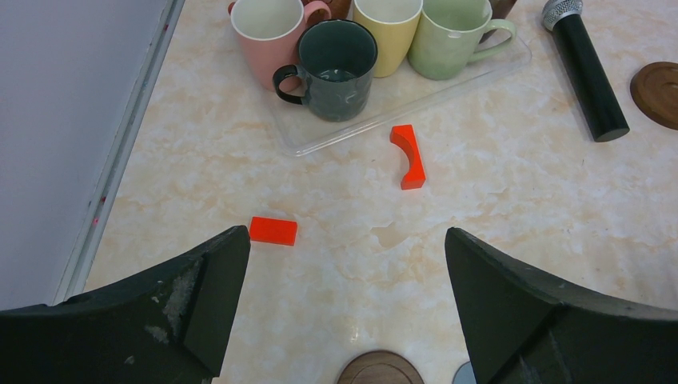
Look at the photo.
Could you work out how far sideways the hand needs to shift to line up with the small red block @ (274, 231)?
7.8 cm to the left
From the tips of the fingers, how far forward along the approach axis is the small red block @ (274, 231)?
Approx. 13.1 cm
